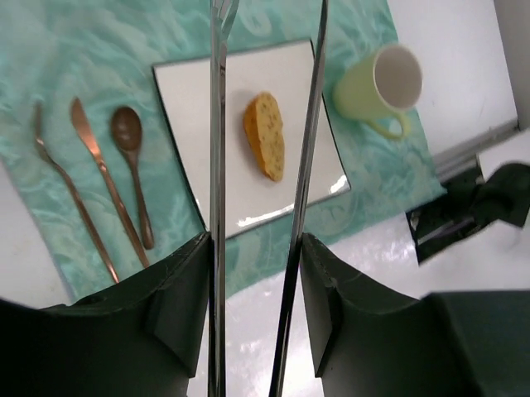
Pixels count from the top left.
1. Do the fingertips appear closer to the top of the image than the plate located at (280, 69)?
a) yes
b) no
b
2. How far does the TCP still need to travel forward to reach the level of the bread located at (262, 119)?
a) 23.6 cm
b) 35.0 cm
a
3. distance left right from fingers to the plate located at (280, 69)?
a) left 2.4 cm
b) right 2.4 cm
b
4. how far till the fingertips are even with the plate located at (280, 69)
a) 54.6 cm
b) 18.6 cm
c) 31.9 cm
c
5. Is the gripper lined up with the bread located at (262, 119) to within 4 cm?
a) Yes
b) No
b
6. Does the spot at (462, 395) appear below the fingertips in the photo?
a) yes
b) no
a
